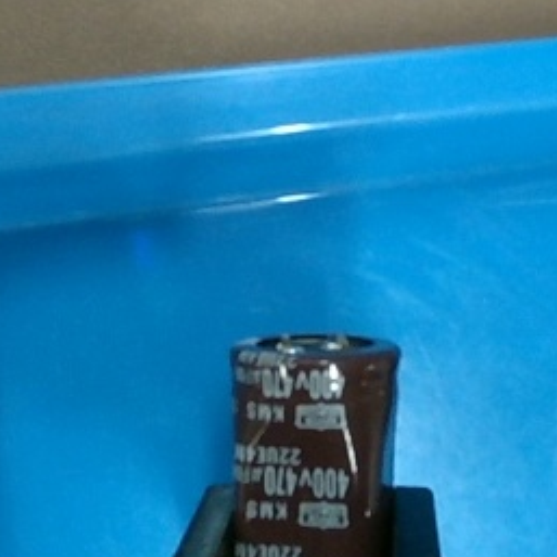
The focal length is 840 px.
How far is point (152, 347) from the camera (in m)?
0.176
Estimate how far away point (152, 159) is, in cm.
14.8
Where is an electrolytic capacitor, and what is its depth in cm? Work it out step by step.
Location: (311, 551)
Edges: (235, 530), (389, 530)
Apparent span = 389 - 235 = 154 px
True span ≈ 2.5 cm
Depth = focal length × true span / apparent span = 840 × 2.5 / 154 = 13.6 cm
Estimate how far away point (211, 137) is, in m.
0.146
